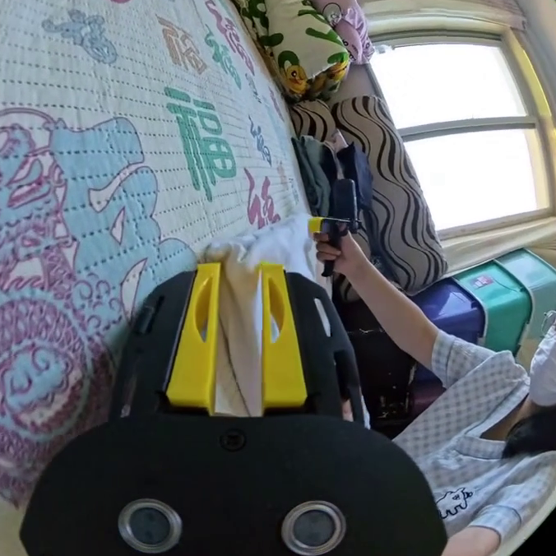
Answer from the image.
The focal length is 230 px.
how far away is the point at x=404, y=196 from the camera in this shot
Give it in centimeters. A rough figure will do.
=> 133 centimeters
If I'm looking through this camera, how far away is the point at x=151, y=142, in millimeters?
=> 154 millimeters
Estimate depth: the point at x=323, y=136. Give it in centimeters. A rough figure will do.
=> 122 centimeters
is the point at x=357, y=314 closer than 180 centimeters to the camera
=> Yes
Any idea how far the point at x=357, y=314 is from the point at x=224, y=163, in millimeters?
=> 1345 millimeters
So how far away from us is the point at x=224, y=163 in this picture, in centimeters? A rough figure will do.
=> 27 centimeters
